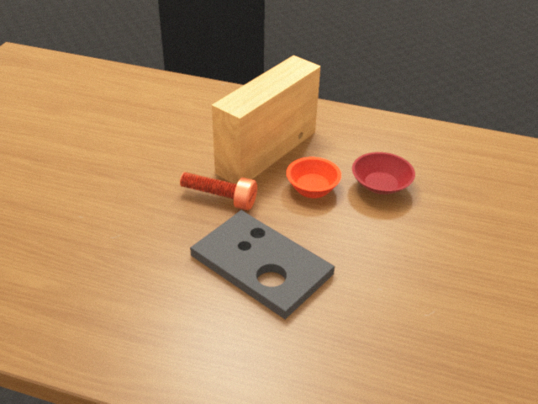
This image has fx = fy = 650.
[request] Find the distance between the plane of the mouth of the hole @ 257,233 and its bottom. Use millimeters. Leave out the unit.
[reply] 11
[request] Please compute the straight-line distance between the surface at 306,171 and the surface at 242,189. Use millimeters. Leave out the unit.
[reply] 111
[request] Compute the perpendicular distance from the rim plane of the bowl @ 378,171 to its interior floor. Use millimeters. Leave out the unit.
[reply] 19
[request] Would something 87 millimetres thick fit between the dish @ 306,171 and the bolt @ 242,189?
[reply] No.
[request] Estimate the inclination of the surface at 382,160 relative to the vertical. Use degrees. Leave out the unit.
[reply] 39
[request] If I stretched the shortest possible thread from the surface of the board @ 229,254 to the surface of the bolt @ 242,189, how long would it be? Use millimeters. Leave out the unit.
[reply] 5
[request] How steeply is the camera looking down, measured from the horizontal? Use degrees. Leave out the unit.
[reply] 41
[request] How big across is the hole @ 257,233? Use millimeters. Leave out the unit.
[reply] 18
